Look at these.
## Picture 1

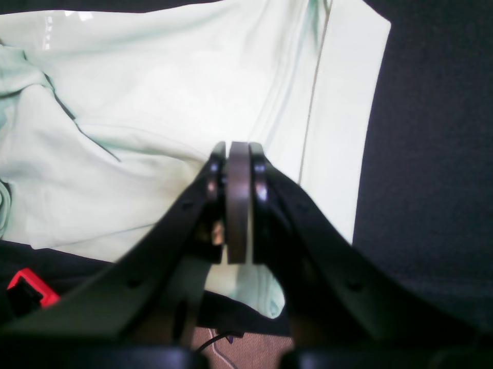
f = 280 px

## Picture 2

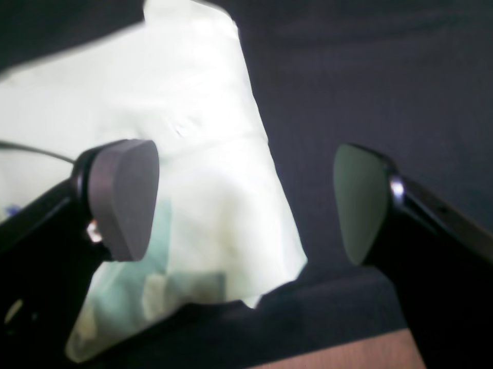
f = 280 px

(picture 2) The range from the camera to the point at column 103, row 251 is 7.5 centimeters.
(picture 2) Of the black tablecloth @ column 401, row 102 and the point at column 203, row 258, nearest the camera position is the point at column 203, row 258.
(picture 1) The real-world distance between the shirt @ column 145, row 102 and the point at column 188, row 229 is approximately 16.4 centimeters.
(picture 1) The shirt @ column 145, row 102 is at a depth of 20.9 centimeters.
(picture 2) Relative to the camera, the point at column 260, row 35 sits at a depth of 24.9 centimeters.
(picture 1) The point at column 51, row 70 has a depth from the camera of 22.0 centimeters.
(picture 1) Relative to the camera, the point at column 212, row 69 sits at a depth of 19.8 centimeters.
